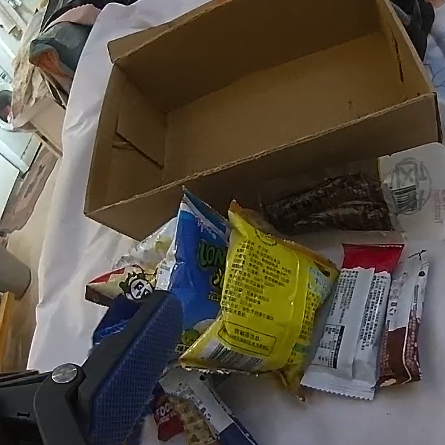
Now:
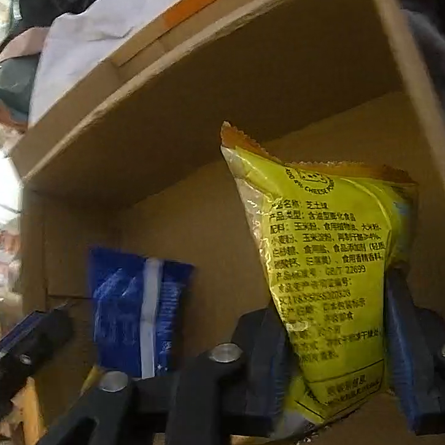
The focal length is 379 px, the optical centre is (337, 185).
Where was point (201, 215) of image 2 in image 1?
[239, 102]
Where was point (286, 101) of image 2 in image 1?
[309, 28]
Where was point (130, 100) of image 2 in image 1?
[230, 4]
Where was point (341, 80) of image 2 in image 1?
[340, 19]
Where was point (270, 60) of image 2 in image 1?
out of view
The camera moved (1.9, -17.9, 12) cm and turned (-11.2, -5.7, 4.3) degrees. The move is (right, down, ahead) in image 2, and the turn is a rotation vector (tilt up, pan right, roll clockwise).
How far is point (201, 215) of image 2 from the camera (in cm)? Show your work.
In image 1: (239, 102)
Lens distortion: too large to triangulate
Estimated depth ≈ 25.8 cm
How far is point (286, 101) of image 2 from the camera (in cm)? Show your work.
In image 1: (309, 28)
Lens distortion: too large to triangulate
Estimated depth ≈ 20.7 cm
